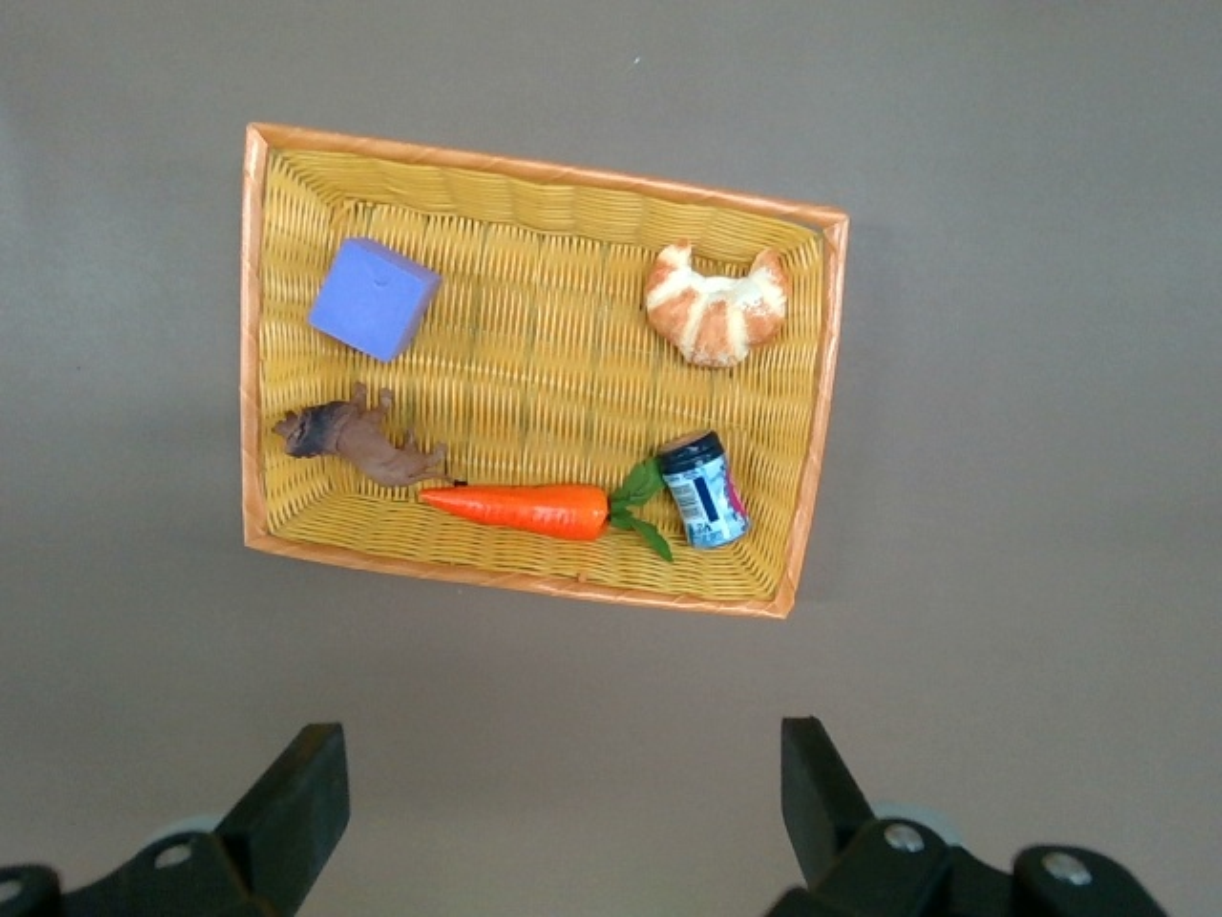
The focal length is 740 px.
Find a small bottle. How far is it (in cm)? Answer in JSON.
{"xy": [694, 463], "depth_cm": 52.8}
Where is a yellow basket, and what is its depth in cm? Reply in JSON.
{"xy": [537, 371], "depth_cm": 56.2}
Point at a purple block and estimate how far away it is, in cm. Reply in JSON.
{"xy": [375, 295], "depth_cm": 48.5}
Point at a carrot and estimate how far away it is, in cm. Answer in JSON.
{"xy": [562, 511], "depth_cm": 54.5}
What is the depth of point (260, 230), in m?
0.476
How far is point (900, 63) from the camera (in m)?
0.533
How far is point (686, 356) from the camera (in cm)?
53.0
